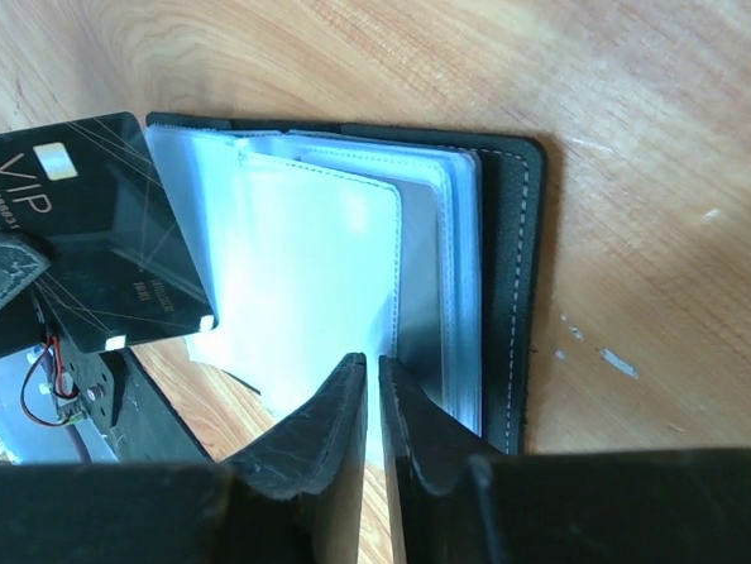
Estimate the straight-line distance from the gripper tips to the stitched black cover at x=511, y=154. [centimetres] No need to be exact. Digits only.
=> 7
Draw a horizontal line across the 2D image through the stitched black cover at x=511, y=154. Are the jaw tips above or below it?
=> below
